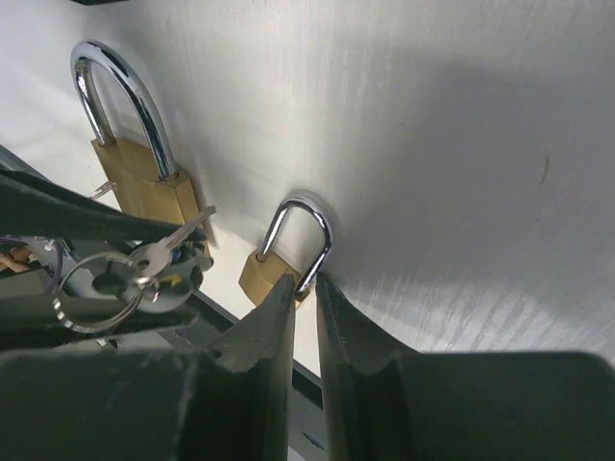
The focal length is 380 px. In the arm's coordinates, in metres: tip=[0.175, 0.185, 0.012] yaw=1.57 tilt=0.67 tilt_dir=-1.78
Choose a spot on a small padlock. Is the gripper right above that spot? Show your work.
Small padlock: pixel (261, 271)
Where the gripper would land: (305, 279)
Offset right in the picture ≈ -0.019 m
Offset up in the picture ≈ -0.002 m
Picture right, in the arm's axes = (cos(yaw), sin(yaw)) = (cos(1.57), sin(1.57)) = (0.001, 1.000)
Picture up, in the arm's axes = (-sin(yaw), cos(yaw)) = (-1.000, 0.001)
Move = offset right × picture right + offset up × picture up = -0.019 × (0.001, 1.000) + (-0.002) × (-1.000, 0.001) = (0.002, -0.019) m
New position = tip + move = (0.175, 0.185) + (0.002, -0.019) = (0.177, 0.166) m
Distance to move = √(0.002² + (-0.019)²) = 0.019 m
Lined up (within 0.02 m)? 0.019 < 0.02, so yes
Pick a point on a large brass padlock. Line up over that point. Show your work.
Large brass padlock: pixel (144, 178)
Where the gripper would land: (305, 279)
Offset right in the picture ≈ -0.082 m
Offset up in the picture ≈ 0.021 m
Picture right, in the arm's axes = (cos(yaw), sin(yaw)) = (cos(1.57), sin(1.57)) = (0.001, 1.000)
Picture up, in the arm's axes = (-sin(yaw), cos(yaw)) = (-1.000, 0.001)
Move = offset right × picture right + offset up × picture up = -0.082 × (0.001, 1.000) + 0.021 × (-1.000, 0.001) = (-0.021, -0.082) m
New position = tip + move = (0.175, 0.185) + (-0.021, -0.082) = (0.154, 0.103) m
Distance to move = √((-0.021)² + (-0.082)²) = 0.085 m
Already lined up (within 0.02 m)? 0.085 ≥ 0.02, so no
